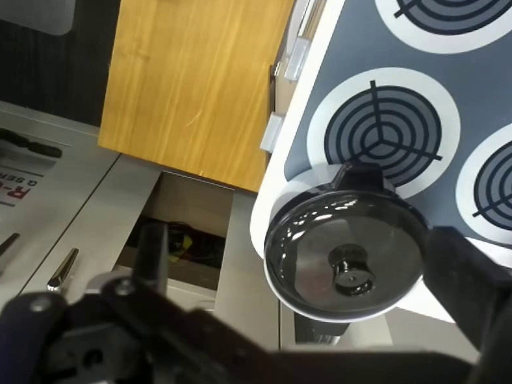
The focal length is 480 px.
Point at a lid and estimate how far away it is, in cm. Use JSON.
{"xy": [344, 243], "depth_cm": 33.7}
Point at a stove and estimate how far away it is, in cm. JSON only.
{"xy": [462, 84], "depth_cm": 35.6}
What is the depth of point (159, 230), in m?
0.148
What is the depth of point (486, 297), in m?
0.128
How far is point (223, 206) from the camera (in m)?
1.201
